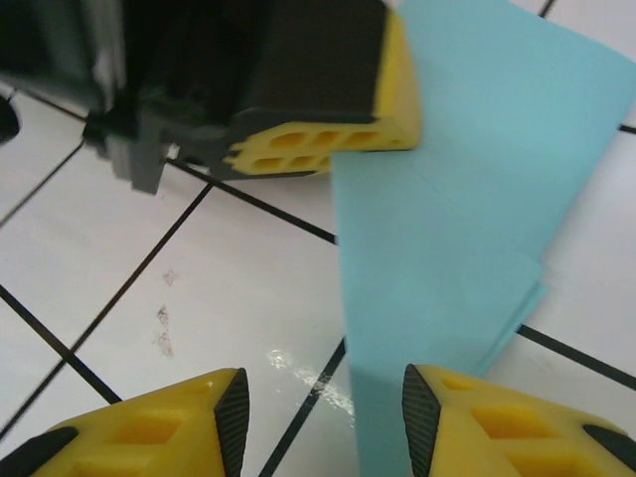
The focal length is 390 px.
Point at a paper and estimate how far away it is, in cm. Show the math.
Position in the image: (447, 223)
Edge pixels: (334, 191), (542, 289)
Span in the image = √((542 − 334)² + (289 − 191)²) = 230 px
Real span ≈ 7.8 cm
Depth = focal length × real span / span in the image = 390 × 7.8 / 230 = 13.2 cm
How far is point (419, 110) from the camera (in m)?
0.140
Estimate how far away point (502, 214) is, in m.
0.139
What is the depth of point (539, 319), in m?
0.134
